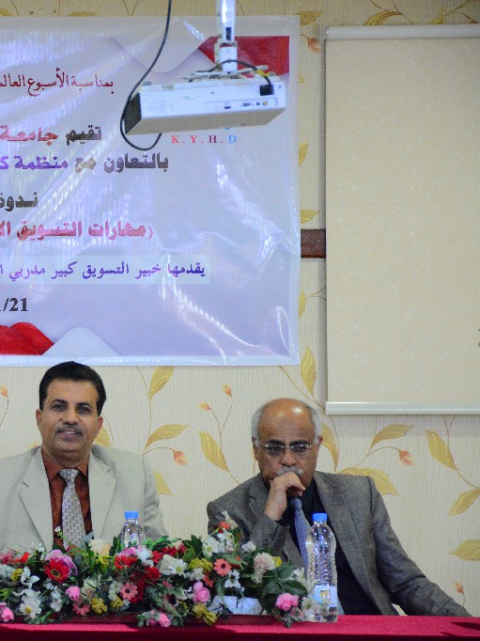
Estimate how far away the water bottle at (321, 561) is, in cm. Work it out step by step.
Edges: (316, 512), (326, 622)
Actual span ~ 25.1 cm
Apparent span = sqrt((326 - 316)**2 + (622 - 512)**2) = 110 px
Focal length ~ 3200 px
Distance = focal length * actual span / apparent span = 3200 * 25.1 / 110 = 730.2 cm
